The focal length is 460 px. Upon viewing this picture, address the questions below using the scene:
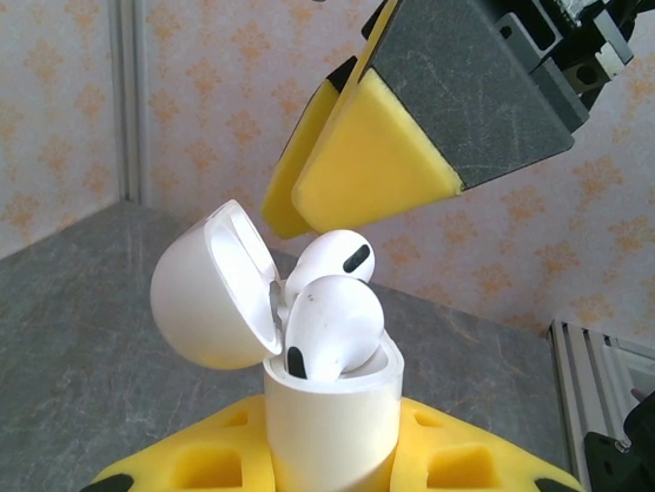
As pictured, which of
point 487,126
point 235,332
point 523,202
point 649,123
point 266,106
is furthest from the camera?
point 266,106

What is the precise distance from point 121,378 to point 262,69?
0.450 meters

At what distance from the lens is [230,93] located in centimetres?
69.6

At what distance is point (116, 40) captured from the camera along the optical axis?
0.685 metres

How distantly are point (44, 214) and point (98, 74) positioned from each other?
0.723 feet

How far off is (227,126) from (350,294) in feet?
2.287

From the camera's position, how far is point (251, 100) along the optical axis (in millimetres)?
690

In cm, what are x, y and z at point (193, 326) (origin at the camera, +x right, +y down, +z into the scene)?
(-2.0, 1.2, 6.7)

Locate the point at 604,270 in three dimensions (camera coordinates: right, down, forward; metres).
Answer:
(0.380, 0.034, 0.632)

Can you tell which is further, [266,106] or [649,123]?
[266,106]

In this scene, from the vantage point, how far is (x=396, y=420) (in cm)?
6.8

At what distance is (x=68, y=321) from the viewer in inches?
20.22

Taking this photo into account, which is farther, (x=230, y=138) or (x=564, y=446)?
(x=230, y=138)

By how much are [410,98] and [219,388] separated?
427mm

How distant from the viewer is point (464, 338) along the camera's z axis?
0.612 meters

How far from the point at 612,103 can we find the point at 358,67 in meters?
0.554

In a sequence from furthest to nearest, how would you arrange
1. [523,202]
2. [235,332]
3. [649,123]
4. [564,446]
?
1. [523,202]
2. [649,123]
3. [564,446]
4. [235,332]

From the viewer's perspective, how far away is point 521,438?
481 mm

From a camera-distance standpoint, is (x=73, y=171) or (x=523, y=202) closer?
(x=523, y=202)

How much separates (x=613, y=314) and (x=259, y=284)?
72.2 cm

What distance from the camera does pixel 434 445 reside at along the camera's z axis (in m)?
0.069

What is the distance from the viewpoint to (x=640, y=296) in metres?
0.631

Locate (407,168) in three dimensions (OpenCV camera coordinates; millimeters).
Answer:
(18, -18, 106)
